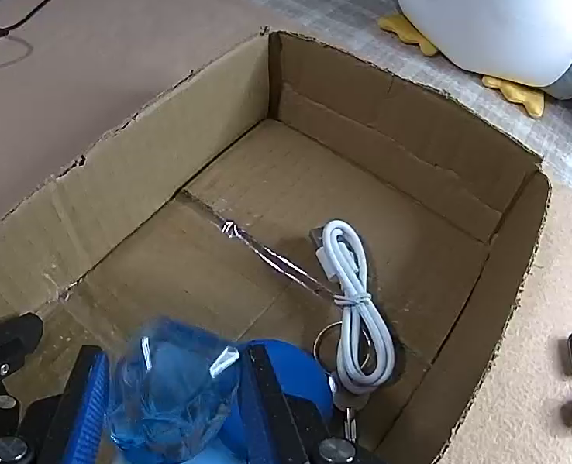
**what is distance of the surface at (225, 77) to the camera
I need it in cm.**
23.5 cm

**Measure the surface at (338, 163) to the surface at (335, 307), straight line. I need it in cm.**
8.9 cm

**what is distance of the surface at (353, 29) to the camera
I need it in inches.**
14.8 in

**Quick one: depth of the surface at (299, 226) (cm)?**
24.2 cm

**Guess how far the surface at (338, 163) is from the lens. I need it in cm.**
27.1 cm

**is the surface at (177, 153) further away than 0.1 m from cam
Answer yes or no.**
yes

